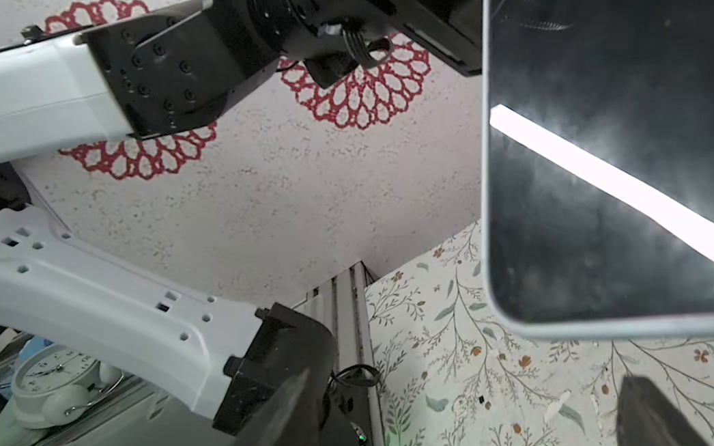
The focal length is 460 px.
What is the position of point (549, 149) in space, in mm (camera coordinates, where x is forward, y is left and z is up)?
(89, -40, 14)

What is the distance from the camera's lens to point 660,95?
0.230 feet

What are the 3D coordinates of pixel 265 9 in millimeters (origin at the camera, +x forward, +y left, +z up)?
(226, 43, 97)

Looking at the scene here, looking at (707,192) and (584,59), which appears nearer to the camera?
(707,192)

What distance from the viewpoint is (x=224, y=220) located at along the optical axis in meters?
0.700

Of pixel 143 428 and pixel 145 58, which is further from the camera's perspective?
pixel 143 428

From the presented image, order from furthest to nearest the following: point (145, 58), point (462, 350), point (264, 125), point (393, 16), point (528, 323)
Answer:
point (264, 125) → point (462, 350) → point (145, 58) → point (393, 16) → point (528, 323)

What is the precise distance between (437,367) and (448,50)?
37.4cm

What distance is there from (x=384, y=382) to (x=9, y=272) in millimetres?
316

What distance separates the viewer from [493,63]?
10.9cm

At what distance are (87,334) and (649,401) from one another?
38.7cm

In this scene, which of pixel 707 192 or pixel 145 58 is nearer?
pixel 707 192

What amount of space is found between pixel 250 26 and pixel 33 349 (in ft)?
2.995

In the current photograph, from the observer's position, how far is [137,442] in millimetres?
690

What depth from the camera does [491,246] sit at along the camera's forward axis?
0.316 feet

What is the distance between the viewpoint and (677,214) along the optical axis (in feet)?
0.212

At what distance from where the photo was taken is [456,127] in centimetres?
66.5

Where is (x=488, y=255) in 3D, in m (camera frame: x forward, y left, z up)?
(0.097, -0.028, -0.007)

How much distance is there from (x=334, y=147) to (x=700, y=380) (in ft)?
1.643

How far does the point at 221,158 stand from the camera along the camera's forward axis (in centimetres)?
66.5

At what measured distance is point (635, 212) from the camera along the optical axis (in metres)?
0.071

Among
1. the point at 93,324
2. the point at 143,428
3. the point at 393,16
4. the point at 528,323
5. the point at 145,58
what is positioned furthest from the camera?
the point at 143,428

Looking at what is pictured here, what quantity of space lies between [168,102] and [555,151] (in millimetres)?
222
